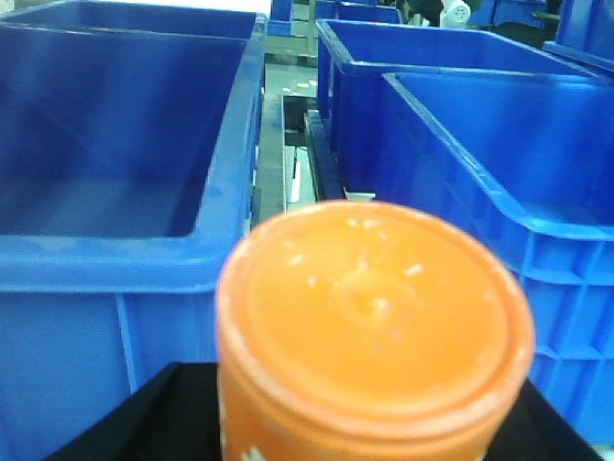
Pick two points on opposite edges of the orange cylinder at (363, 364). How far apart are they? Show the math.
Real size ≈ 4.4 cm
Edges: (218, 364), (529, 364)
Size in the image = 529 - 218 = 311 px
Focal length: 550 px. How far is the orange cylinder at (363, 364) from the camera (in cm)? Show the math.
Distance from the camera = focal length · real size / size in the image = 550 · 4.4 / 311 = 7.8 cm
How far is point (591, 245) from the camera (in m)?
0.278
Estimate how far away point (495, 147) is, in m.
0.685
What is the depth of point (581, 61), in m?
0.955
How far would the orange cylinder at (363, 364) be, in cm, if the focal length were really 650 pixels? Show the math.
Distance from the camera = focal length · real size / size in the image = 650 · 4.4 / 311 = 9.2 cm
